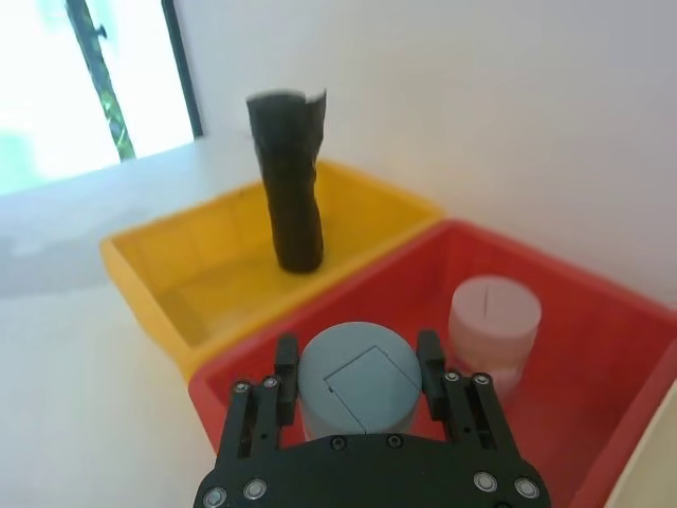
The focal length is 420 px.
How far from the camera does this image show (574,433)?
0.271m

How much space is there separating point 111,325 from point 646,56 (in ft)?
1.455

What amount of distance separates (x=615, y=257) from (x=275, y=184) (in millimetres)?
287

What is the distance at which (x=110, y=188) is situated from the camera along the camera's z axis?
20.96 inches

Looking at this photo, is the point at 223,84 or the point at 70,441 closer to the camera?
the point at 70,441

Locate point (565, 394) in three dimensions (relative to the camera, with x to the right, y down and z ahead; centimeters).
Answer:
(15.8, 9.9, 29.0)

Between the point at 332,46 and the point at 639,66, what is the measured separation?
0.999ft

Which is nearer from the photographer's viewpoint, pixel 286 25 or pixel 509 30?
pixel 509 30

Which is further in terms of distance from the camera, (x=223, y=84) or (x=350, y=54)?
(x=223, y=84)

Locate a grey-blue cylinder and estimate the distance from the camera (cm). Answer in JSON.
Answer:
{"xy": [354, 386], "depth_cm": 14.8}

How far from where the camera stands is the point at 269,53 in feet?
1.821

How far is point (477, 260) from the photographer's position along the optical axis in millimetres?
341

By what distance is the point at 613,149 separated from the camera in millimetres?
300

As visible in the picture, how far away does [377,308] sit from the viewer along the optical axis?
0.318 metres

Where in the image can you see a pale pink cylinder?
[494, 319]

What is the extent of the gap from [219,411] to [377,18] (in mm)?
381

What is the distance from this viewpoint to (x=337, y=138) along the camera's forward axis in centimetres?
52.6

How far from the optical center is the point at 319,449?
110 millimetres

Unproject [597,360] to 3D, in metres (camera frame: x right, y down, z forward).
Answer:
(0.179, 0.074, 0.288)
